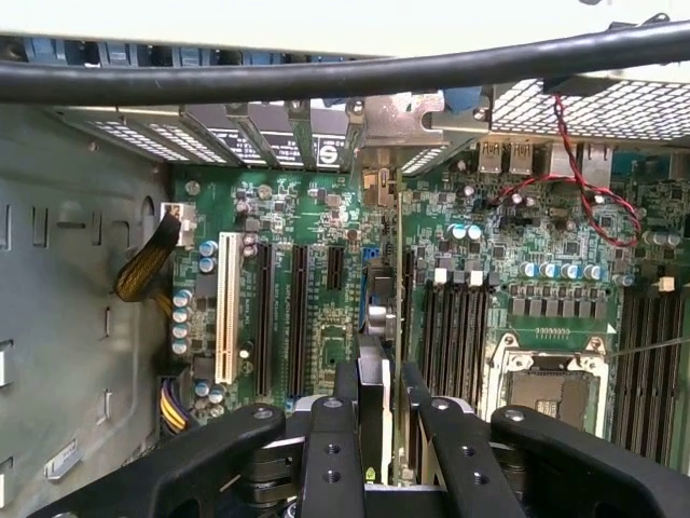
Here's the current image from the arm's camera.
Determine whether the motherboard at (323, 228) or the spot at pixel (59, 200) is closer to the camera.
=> It looks like the spot at pixel (59, 200) is nearer.
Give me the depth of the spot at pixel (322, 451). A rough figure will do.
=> I'd say 9 centimetres.
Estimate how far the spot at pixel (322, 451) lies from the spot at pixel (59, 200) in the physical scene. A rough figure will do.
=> About 14 centimetres apart.
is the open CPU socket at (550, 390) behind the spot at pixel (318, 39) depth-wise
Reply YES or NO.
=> YES
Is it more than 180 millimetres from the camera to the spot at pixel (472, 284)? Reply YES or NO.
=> YES
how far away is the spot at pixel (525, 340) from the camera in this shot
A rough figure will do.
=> I'd estimate 27 centimetres.
